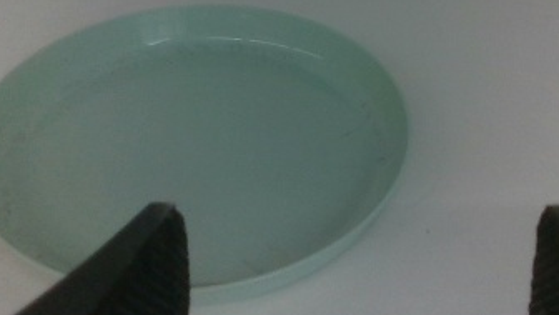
Sideways, where's the pale mint green bowl @ <213, 109> compared to the fingertips?
(A) right: 60 millimetres (B) left: 60 millimetres
Answer:
B
how far do I still have to push forward to be even with the pale mint green bowl @ <213, 109>
(A) 389 millimetres (B) 229 millimetres
Answer:
B
